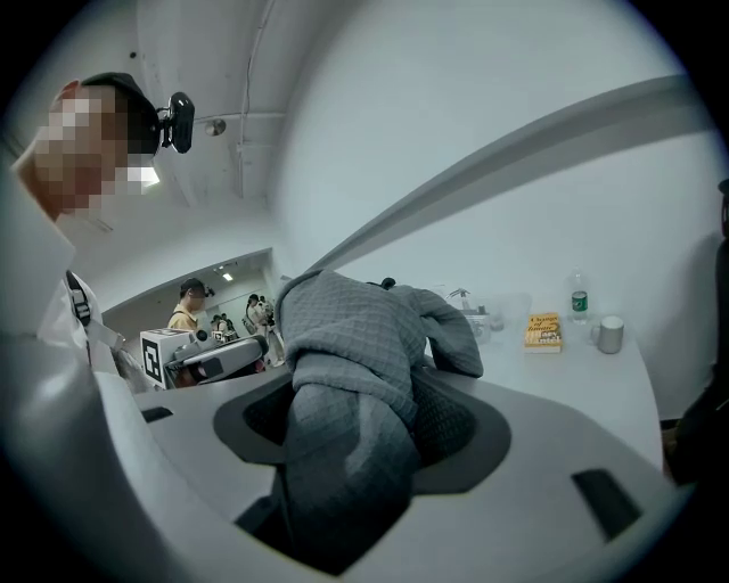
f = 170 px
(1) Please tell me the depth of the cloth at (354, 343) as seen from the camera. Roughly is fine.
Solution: The camera is 3 in from the cloth at (354, 343).
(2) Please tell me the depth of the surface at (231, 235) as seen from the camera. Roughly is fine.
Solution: The camera is 92 in from the surface at (231, 235).
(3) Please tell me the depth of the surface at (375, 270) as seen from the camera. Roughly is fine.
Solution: The camera is 54 in from the surface at (375, 270).
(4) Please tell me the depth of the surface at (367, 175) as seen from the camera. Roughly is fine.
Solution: The camera is 35 in from the surface at (367, 175).
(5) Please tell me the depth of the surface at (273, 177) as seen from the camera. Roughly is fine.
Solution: The camera is 81 in from the surface at (273, 177).
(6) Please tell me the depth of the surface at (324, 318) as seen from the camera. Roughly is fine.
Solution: The camera is 3 in from the surface at (324, 318).
